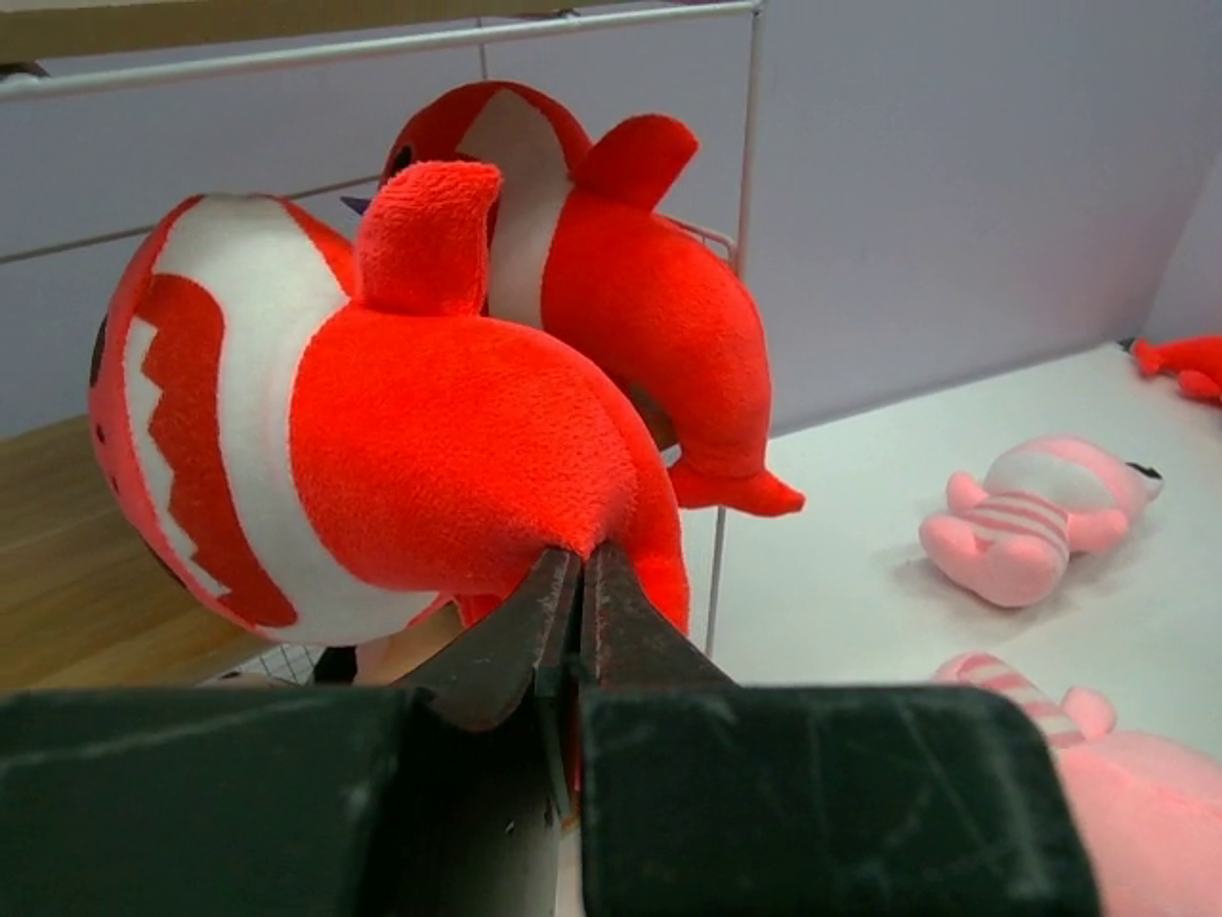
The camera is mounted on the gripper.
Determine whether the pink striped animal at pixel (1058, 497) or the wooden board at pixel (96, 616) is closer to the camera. The wooden board
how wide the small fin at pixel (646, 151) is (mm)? 29 millimetres
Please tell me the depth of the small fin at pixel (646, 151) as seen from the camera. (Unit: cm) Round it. 26 centimetres
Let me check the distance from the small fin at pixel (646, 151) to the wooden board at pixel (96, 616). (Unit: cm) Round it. 24 centimetres
